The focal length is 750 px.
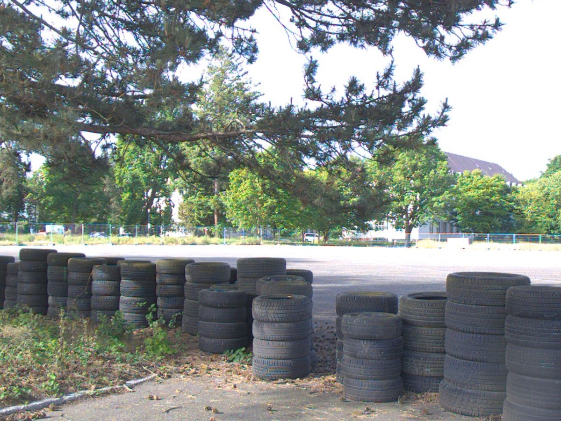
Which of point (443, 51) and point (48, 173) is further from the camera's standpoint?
point (48, 173)

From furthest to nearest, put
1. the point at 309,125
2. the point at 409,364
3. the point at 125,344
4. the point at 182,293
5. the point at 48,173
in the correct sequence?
the point at 48,173 → the point at 182,293 → the point at 309,125 → the point at 125,344 → the point at 409,364

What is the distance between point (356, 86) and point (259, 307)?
13.0 ft

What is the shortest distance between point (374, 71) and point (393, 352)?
514cm

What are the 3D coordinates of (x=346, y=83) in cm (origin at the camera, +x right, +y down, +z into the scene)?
(96, -176, 1102)

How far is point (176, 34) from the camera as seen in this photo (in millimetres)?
3911

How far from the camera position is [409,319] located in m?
7.13

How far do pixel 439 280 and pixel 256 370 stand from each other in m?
15.7

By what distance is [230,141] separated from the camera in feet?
36.9

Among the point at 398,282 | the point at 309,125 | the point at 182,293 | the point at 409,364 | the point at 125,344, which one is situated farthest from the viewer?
the point at 398,282

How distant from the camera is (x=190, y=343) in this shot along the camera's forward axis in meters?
10.2

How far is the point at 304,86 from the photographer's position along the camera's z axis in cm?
1087

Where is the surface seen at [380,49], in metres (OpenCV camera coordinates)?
(1.21, -1.86, 9.09)

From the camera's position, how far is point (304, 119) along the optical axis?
10.5m

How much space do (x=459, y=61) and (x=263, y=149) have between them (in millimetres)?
2799

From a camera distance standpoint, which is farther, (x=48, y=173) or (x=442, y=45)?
(x=48, y=173)

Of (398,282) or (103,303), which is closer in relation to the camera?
(103,303)

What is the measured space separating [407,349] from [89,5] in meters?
4.25

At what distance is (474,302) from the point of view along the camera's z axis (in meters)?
6.38

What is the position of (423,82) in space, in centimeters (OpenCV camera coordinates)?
(215, -183, 1127)

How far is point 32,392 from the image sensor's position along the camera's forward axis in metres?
6.57

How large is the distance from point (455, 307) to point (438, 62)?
3.88 m

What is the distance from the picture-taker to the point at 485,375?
6.33 meters
